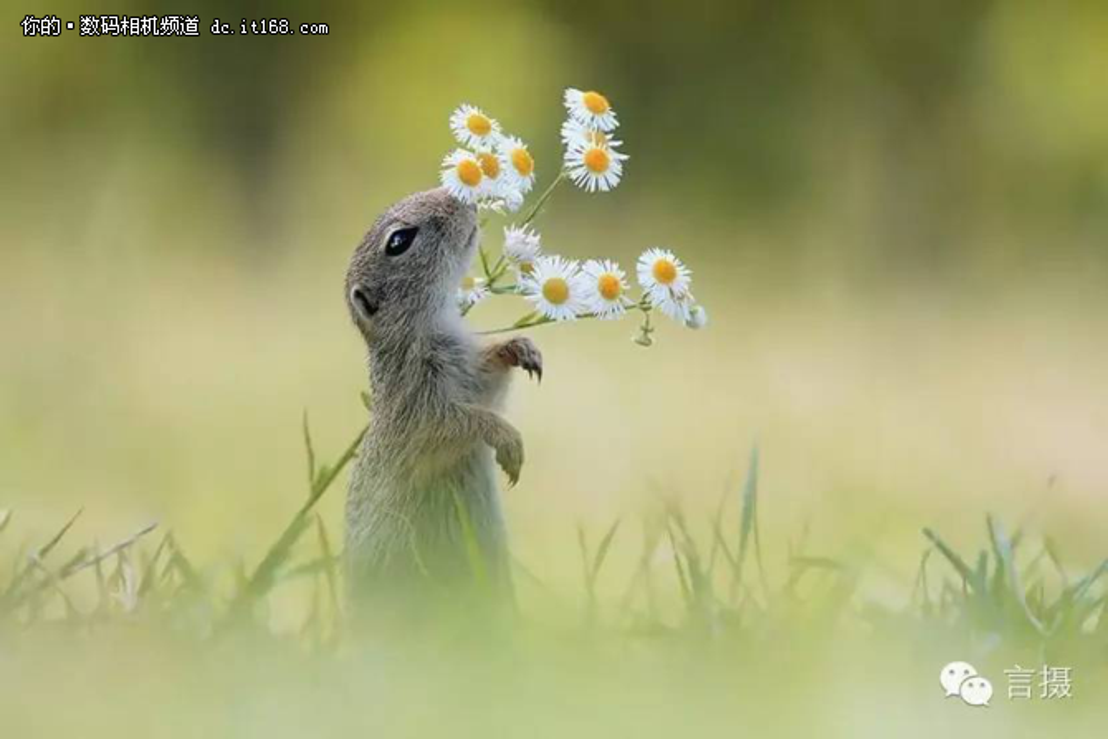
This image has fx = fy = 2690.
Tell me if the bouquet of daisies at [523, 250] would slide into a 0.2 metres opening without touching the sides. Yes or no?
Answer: yes
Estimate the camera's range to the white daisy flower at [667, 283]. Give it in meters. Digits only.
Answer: 0.970
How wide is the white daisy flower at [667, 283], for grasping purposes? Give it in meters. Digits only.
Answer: 0.017
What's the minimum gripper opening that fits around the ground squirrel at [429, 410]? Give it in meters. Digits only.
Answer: 0.065
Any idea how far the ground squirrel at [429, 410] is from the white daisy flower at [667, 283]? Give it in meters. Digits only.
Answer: 0.107
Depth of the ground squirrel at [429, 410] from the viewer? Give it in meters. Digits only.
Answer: 1.009
